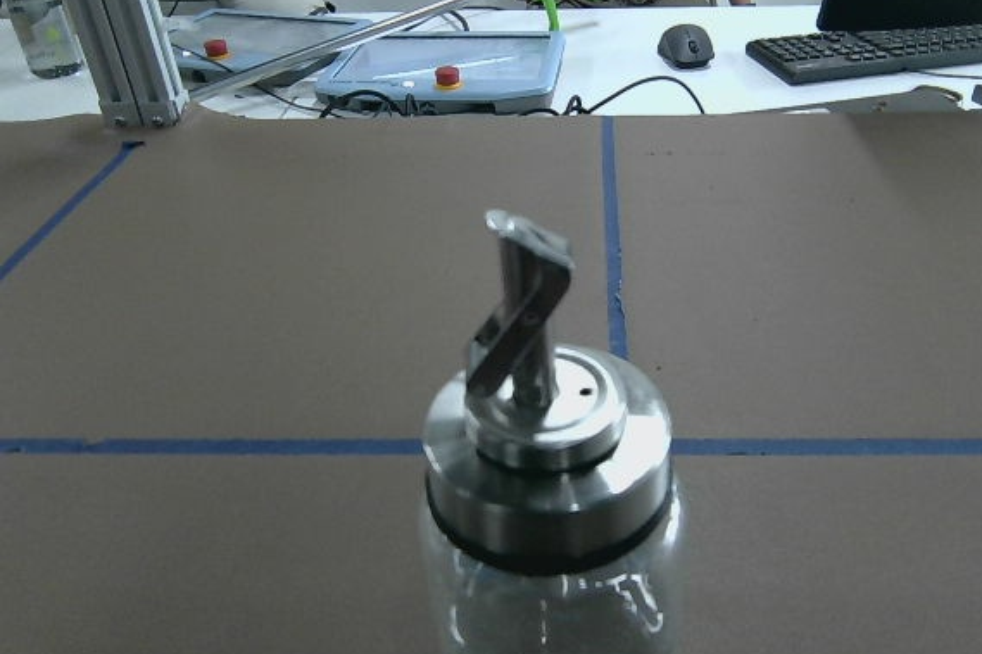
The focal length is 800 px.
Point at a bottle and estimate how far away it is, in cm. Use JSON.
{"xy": [549, 523], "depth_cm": 14.7}
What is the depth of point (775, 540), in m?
0.338
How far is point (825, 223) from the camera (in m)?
0.550
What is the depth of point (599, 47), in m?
1.165
